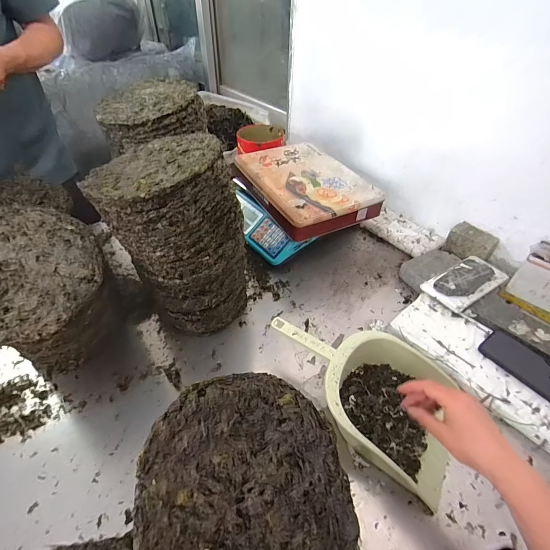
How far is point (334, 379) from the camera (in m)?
0.508
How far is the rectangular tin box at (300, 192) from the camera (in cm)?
88.4
